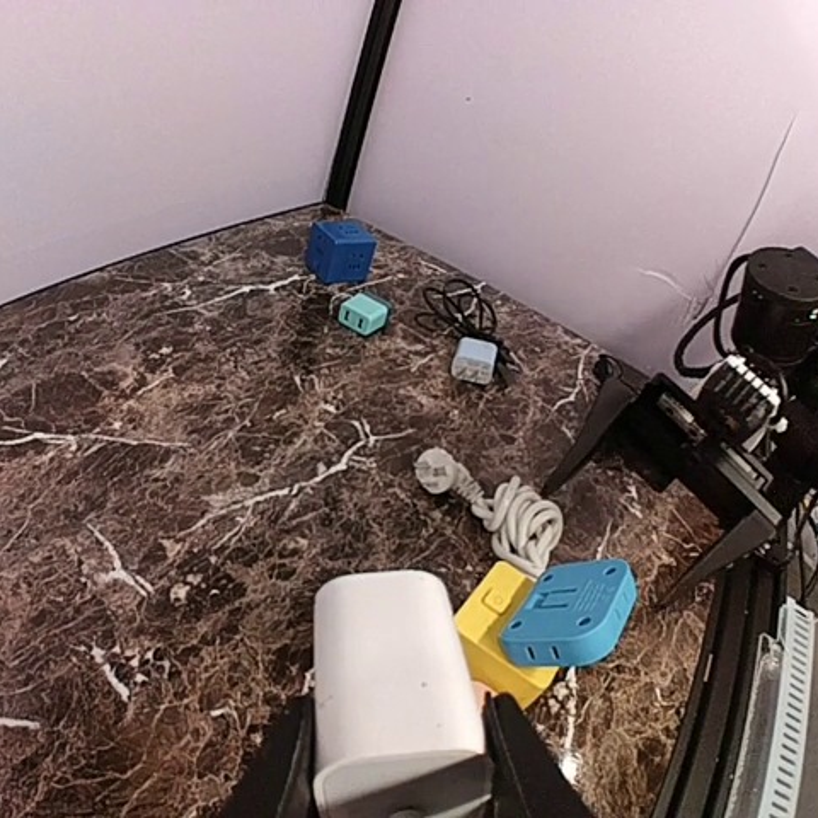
Identify whichever of the small teal block at <570, 622> and the blue cube at <339, 247> lies farther from the camera.
the blue cube
To grasp the blue cube at <339, 247>, what opening width is needed?
8.0 cm
Say the depth of the yellow cube adapter.
29.5 cm
